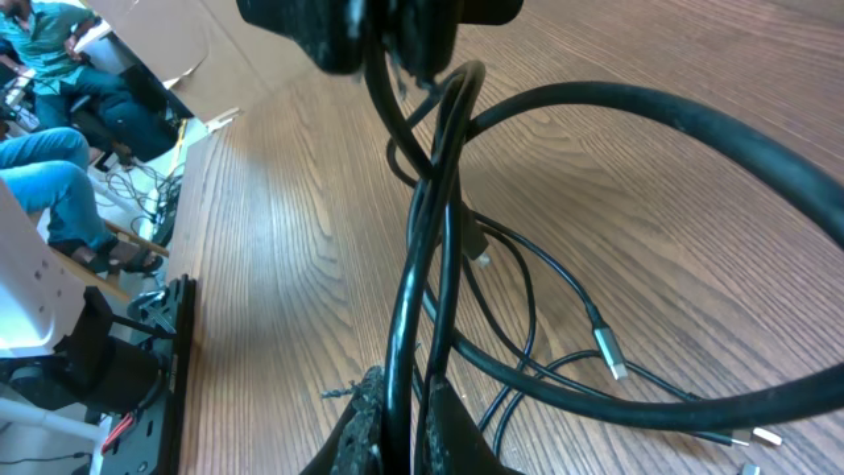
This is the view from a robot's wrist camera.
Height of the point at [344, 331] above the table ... 0 mm
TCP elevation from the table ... 238 mm
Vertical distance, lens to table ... 326 mm
